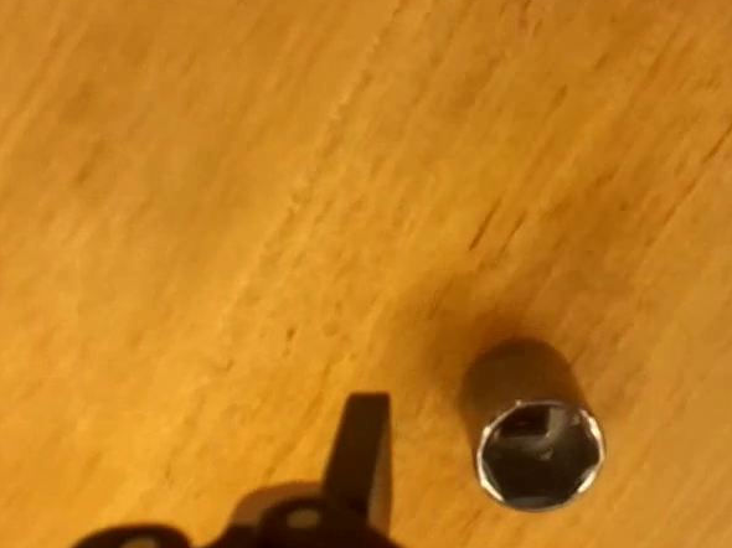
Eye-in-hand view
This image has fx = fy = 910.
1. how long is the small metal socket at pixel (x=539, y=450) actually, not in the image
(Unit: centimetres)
Looks like 3.6 cm.
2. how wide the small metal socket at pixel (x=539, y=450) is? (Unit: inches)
Around 1.0 in across.
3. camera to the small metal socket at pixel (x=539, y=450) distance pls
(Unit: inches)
I'd estimate 7.3 in.
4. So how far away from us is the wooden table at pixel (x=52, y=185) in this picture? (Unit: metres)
Estimated at 0.177 m.
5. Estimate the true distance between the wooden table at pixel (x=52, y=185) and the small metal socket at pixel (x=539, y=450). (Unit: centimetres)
roughly 10.9 cm
